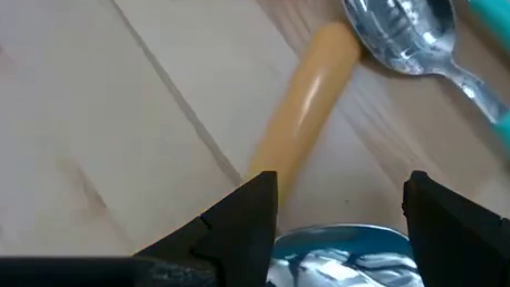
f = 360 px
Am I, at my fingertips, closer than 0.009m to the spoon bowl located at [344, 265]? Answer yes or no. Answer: no
